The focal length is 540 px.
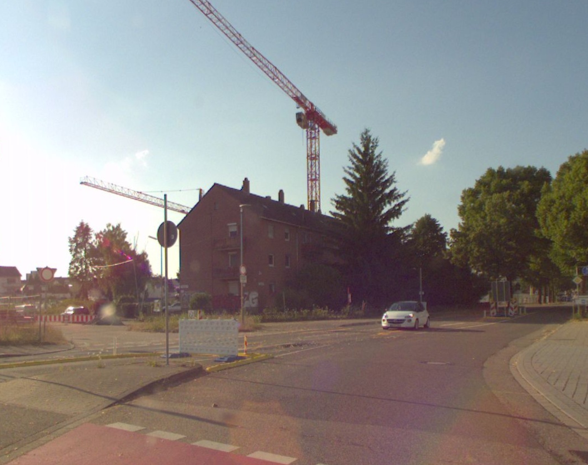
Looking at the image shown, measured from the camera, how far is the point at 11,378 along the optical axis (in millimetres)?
9217

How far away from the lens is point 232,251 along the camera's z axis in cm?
5215

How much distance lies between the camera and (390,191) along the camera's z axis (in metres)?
59.1

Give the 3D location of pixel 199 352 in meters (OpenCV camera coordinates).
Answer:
(-2.73, 3.34, 14.82)

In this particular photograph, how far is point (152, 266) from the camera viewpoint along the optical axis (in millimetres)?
70722

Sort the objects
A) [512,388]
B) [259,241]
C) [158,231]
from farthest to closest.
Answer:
1. [259,241]
2. [158,231]
3. [512,388]

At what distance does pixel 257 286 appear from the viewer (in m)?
50.5

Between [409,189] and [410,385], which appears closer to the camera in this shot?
[410,385]

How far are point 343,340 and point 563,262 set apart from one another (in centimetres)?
2654

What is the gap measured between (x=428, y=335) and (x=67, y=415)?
771 inches

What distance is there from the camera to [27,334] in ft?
62.3

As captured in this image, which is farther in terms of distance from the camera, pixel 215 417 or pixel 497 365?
pixel 497 365

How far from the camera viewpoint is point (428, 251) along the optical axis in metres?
76.0

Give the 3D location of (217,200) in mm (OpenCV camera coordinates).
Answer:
(-7849, -3101, 53521)

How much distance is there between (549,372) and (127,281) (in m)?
64.4

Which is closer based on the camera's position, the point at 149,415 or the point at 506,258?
the point at 149,415

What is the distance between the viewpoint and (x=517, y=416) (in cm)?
743

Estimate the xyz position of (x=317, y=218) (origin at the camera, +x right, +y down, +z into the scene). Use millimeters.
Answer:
(2461, -1658, 71153)

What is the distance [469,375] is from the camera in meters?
11.4

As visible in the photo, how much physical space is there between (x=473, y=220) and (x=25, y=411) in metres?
72.0

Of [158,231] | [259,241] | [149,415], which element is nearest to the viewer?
[149,415]

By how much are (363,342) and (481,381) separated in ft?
32.1

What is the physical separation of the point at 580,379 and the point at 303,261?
4879 centimetres
